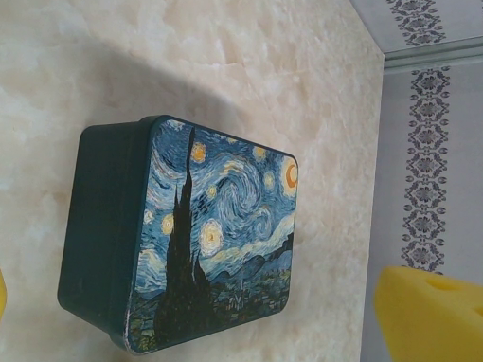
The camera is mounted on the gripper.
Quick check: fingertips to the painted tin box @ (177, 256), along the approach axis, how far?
0.095 m
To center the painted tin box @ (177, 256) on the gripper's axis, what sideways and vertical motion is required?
0.007 m left / 0.078 m down
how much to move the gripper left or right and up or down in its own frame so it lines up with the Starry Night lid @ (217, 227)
0.018 m right / 0.081 m down
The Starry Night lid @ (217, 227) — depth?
0.240 m
